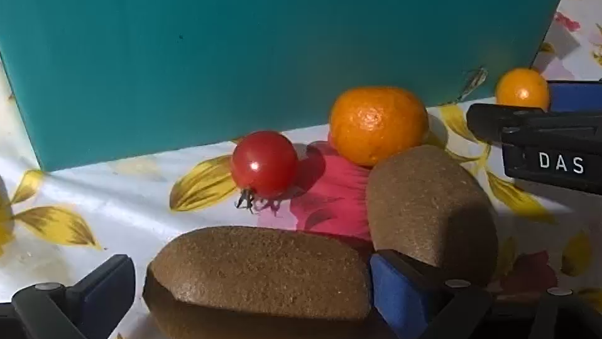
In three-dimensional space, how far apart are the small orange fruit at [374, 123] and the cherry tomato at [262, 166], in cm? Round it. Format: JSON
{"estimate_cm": 5}
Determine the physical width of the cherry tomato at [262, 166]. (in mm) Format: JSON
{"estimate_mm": 27}
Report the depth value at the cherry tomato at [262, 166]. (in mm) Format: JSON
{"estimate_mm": 185}
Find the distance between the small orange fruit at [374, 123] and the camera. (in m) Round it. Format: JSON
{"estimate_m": 0.19}
